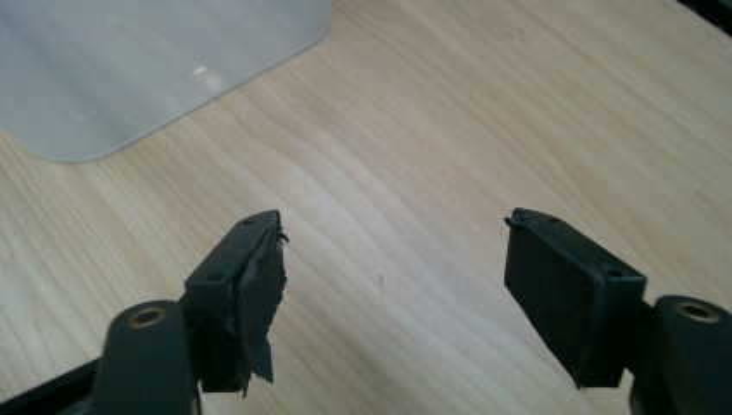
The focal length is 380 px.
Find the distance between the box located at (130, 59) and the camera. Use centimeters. 19.5
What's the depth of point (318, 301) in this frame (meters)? 0.163
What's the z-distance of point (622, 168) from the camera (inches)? 9.1
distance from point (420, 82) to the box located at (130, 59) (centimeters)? 16.1
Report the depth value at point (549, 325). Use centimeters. 8.2
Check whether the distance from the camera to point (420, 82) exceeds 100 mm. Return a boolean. True
